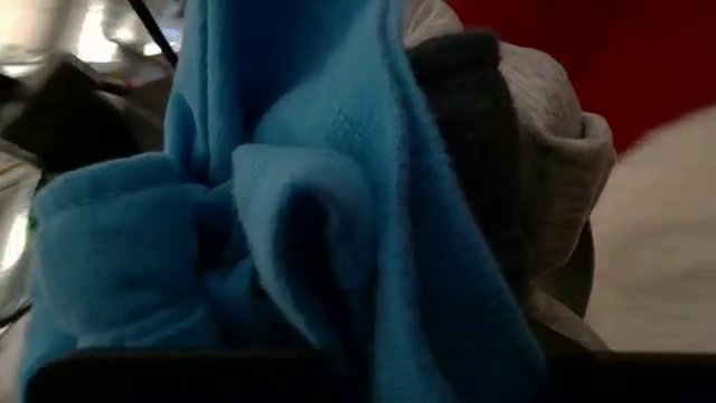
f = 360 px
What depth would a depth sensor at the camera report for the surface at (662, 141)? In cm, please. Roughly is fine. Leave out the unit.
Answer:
35
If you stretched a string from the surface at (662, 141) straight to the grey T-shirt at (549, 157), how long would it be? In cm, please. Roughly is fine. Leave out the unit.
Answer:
34
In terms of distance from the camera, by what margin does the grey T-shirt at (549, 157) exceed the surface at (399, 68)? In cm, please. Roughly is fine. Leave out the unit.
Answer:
4
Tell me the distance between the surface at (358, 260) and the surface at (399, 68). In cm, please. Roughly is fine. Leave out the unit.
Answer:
4
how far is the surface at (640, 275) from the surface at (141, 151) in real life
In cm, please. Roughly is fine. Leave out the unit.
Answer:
41
